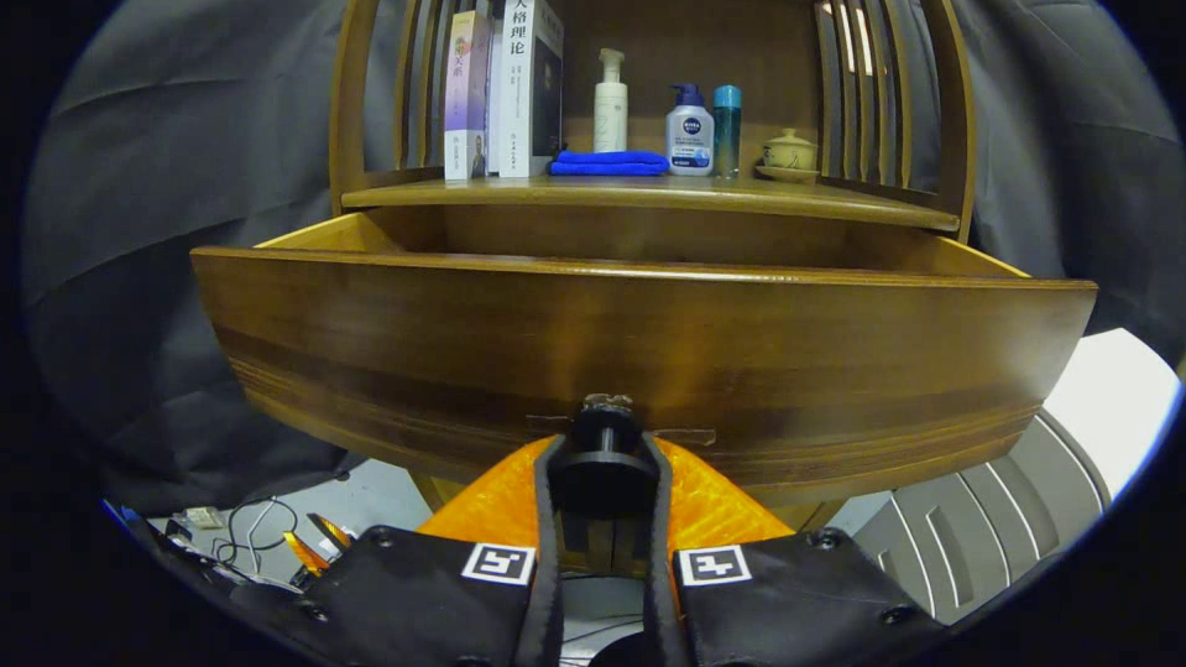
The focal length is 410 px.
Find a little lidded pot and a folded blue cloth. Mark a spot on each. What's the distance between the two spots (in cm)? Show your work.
Little lidded pot: pixel (790, 151), depth ≈ 46.5 cm
Folded blue cloth: pixel (609, 163), depth ≈ 44.1 cm
Gap in the image plane ≈ 23.8 cm
Depth gap = 46.5 − 44.1 = 2.4 cm
Distance = √(gap in the image plane² + depth gap²) = √(23.8² + 2.4²) = 23.9 cm
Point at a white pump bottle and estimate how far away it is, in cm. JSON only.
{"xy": [611, 102], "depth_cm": 47.0}
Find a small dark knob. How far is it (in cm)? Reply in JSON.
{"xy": [606, 427], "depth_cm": 13.4}
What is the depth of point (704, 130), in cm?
46.4
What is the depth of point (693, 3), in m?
0.49
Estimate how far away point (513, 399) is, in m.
0.15
